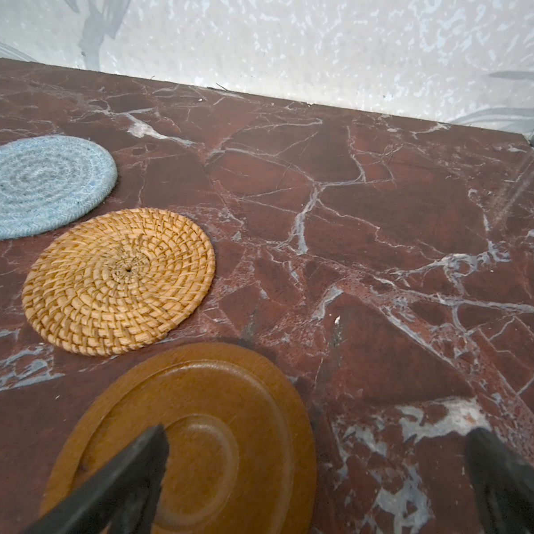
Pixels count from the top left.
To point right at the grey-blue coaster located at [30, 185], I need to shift 206 millimetres to the left and 39 millimetres up.
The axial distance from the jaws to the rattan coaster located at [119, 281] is 102 millimetres.
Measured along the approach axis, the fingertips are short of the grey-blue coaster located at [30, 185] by 167 millimetres.
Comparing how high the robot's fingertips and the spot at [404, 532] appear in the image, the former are higher.
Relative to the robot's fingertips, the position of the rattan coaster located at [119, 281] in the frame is higher.
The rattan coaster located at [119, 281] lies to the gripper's left.
